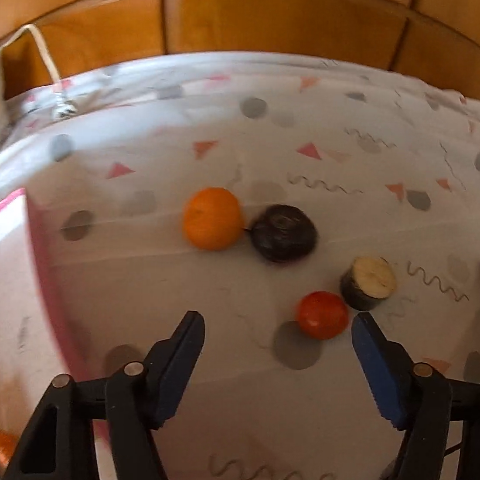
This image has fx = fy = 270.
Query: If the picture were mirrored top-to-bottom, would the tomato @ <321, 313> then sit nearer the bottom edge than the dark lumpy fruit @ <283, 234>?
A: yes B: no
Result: B
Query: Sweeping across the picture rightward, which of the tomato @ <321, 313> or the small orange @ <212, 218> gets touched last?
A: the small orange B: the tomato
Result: B
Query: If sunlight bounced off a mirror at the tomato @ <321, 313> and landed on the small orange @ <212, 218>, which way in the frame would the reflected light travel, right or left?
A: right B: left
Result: B
